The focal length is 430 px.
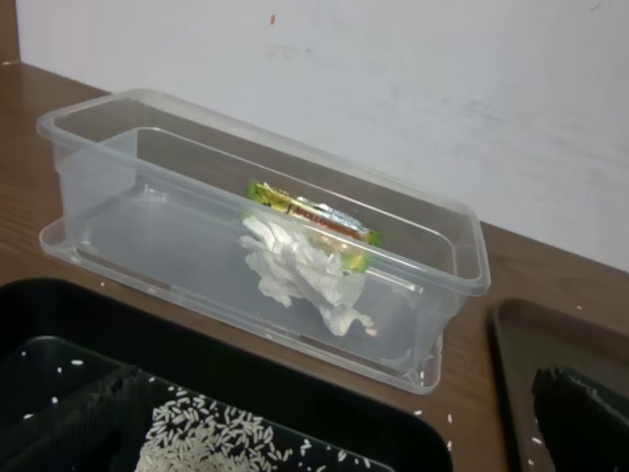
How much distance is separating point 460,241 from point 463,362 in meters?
0.102

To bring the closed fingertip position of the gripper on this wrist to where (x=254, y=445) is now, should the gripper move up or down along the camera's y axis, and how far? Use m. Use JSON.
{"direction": "down", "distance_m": 0.087}

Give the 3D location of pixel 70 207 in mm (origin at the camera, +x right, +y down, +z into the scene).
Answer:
(-178, -21, 321)

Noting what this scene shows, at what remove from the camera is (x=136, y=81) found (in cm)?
61.3

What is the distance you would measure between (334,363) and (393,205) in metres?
0.152

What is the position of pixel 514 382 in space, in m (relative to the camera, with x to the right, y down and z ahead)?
(0.167, 0.122, 0.343)

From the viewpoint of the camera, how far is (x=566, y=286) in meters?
0.513

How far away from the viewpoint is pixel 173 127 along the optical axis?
1.309 feet

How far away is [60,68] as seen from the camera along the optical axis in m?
0.627

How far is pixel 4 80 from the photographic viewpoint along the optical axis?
0.576 metres

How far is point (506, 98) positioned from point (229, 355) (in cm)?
46.7

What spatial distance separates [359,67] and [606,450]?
1.766 feet

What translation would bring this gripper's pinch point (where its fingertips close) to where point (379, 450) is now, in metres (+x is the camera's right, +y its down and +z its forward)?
(0.034, 0.096, 0.160)

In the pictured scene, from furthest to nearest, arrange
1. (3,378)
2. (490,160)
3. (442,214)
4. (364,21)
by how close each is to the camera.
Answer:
1. (490,160)
2. (364,21)
3. (442,214)
4. (3,378)

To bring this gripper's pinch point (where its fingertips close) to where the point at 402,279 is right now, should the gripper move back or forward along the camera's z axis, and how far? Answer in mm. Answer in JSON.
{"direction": "forward", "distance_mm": 175}

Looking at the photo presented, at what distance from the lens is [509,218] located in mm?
601

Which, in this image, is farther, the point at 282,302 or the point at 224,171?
the point at 224,171

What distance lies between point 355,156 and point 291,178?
229 mm

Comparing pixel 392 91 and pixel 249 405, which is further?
pixel 392 91

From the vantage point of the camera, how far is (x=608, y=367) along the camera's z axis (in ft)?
1.297

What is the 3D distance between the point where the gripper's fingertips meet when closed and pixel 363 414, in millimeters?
171

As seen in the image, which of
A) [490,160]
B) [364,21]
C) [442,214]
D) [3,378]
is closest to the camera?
[3,378]

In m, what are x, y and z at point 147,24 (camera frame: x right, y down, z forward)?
(-0.219, -0.278, 0.571)

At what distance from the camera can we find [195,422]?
0.251 m

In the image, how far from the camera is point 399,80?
53.9 cm

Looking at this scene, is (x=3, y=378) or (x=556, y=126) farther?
(x=556, y=126)

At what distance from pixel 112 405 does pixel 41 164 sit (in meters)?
0.436
